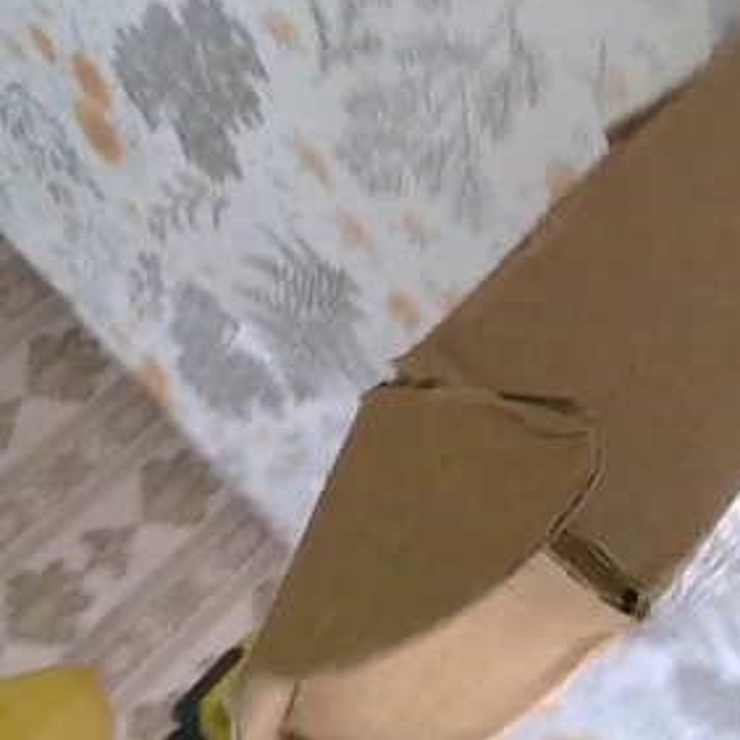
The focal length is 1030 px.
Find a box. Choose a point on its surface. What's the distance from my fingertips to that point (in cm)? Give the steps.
Where the fingertips would meet: pixel (440, 712), depth ≈ 9.3 cm
Box: pixel (557, 447), depth ≈ 12.8 cm
Forward = object depth - fingertip depth = 12.8 - 9.3 = 3.5 cm
Right of the fingertips ≈ 1.5 cm
Down from the fingertips ≈ -2.0 cm
Total distance = √(forward² + right² + down²) = √(3.5² + 1.5² + (-2.0)²) = 4.3 cm
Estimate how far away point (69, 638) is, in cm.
80.2
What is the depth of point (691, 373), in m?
0.158
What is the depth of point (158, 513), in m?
0.859
